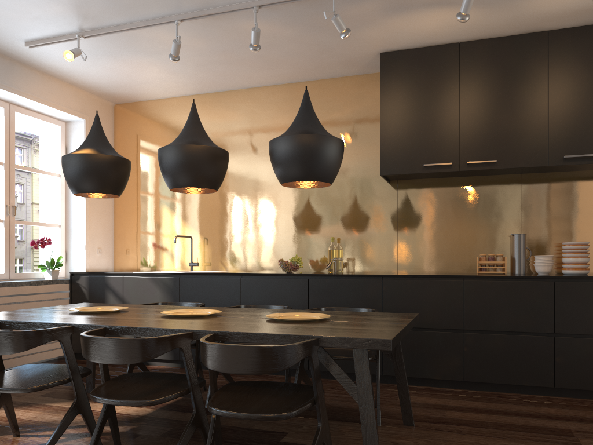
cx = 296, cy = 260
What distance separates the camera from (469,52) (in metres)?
4.15

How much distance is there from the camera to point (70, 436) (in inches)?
114

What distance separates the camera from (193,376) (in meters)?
2.37

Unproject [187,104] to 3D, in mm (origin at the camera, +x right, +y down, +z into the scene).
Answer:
(-1174, -1697, 5538)

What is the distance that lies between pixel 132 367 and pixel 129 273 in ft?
4.51

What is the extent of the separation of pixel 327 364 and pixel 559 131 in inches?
115

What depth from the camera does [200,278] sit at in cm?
469

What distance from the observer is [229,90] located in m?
5.36

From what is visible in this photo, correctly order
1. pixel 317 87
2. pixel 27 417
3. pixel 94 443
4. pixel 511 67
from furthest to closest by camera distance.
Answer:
1. pixel 317 87
2. pixel 511 67
3. pixel 27 417
4. pixel 94 443

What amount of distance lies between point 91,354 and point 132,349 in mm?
212

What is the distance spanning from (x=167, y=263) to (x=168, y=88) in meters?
1.84

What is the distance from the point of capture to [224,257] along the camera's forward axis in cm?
540

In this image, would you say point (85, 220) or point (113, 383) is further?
point (85, 220)

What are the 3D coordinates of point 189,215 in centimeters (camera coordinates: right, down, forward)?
(-116, -49, 553)

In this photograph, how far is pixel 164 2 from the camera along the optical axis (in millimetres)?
3552

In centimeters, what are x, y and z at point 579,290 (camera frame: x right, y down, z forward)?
(204, 21, 368)

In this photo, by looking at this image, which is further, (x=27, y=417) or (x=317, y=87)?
(x=317, y=87)

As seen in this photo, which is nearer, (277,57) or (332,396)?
(332,396)

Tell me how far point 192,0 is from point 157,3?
0.83ft

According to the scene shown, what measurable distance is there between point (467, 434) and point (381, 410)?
62 cm

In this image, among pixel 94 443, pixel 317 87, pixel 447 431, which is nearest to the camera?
pixel 94 443

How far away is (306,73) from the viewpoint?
193 inches

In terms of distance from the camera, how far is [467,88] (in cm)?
415
